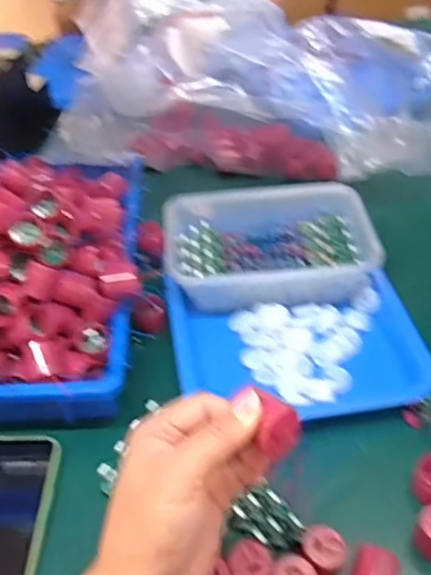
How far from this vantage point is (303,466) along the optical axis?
507 millimetres

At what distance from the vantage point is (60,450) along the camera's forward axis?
51.9 centimetres

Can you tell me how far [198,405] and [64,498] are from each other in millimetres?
224

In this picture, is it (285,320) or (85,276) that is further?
(285,320)

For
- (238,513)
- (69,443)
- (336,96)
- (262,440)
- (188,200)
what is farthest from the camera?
(336,96)

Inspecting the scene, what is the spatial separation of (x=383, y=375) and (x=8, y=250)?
0.369 m

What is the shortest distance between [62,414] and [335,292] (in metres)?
0.308

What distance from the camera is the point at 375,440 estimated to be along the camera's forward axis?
0.525 meters

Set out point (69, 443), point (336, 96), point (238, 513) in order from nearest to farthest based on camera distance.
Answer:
point (238, 513) < point (69, 443) < point (336, 96)

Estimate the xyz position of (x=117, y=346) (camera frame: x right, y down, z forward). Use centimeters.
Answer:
(-8.9, 5.2, 53.6)

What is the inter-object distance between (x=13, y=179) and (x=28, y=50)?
655 mm

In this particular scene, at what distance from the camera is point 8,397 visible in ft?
1.637

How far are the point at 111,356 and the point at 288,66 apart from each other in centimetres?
52.0

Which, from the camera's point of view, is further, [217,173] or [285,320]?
[217,173]

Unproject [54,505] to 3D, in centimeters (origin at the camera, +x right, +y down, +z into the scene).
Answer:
(-13.2, 17.7, 49.1)

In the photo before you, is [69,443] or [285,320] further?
[285,320]

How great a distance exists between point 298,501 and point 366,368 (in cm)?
14.8

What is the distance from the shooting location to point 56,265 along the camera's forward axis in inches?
21.20

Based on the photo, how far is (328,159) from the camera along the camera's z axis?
31.65 inches

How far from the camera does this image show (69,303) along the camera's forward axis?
54.0 centimetres

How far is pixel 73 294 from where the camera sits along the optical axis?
0.538 m

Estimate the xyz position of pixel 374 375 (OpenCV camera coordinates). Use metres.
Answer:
(0.147, 0.081, 0.572)

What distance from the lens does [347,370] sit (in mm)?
577
